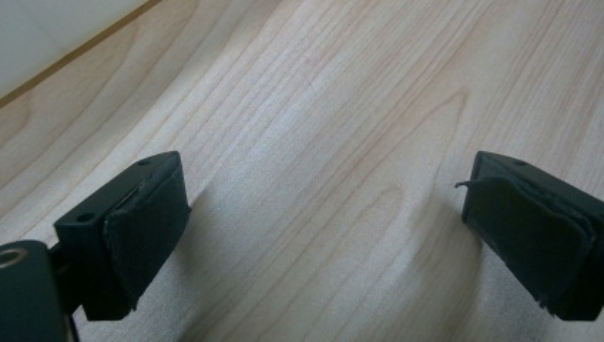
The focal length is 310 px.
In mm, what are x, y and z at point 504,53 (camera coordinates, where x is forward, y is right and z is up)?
(126, 83, 48)

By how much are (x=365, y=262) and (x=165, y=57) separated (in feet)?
0.36

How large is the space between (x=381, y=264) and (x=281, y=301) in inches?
1.24

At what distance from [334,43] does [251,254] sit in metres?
0.09

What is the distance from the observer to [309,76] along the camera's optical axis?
0.396ft

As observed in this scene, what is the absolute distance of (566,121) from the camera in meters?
0.11

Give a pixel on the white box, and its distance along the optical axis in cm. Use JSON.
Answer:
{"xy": [50, 29], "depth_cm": 11.0}

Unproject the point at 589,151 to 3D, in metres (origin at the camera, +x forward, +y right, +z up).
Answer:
(0.108, 0.101, 0.007)

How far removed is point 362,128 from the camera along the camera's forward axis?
0.365 feet

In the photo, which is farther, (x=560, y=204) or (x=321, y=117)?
(x=321, y=117)

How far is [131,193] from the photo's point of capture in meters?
0.07

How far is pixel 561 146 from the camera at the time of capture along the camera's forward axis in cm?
10.9

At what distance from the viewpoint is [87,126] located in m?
0.11

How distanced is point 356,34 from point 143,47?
3.49 inches

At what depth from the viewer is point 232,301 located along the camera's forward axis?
8.9 centimetres

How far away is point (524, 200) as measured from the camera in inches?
2.69

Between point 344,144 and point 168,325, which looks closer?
point 168,325
